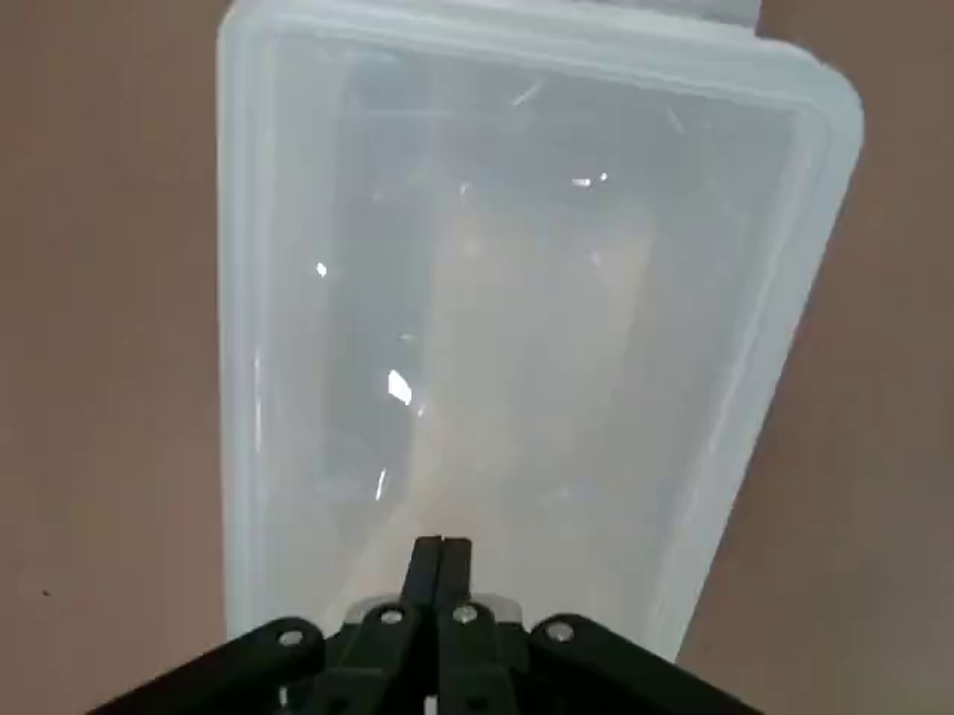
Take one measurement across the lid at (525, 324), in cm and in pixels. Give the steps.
Actual size ≈ 26.8 cm
Edges: (221, 308), (790, 339)
Size in the image = √((790 − 221)² + (339 − 308)²) = 570 px
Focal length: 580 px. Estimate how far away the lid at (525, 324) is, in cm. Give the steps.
Depth = focal length × actual size ÷ size in the image = 580 × 26.8 ÷ 570 = 27.3 cm
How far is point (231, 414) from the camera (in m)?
0.291
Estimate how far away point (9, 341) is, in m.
0.297
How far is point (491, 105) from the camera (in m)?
0.232
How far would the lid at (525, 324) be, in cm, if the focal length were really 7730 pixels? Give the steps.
Depth = focal length × actual size ÷ size in the image = 7730 × 26.8 ÷ 570 = 363.4 cm
